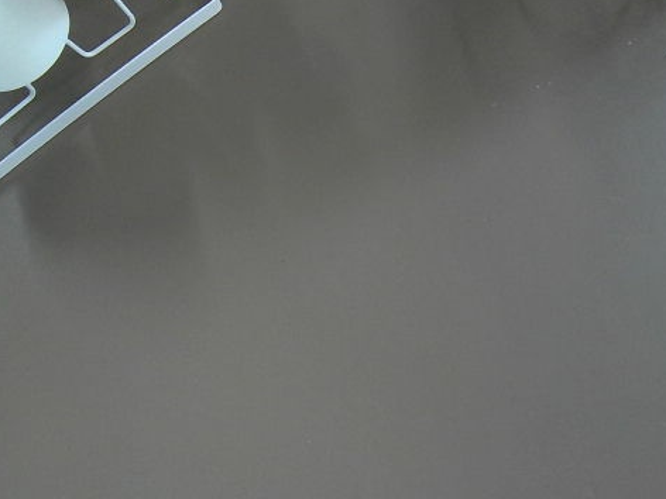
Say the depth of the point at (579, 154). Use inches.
17.0 inches or so.

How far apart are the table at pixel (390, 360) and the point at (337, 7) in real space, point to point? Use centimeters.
Around 24.5 centimeters, point to point.

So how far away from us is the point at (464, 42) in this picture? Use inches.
Looks like 17.7 inches.

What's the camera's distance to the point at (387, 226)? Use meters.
About 0.436 meters from the camera.

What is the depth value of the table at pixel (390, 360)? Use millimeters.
I'd estimate 422 millimeters.

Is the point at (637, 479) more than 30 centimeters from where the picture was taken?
Yes.

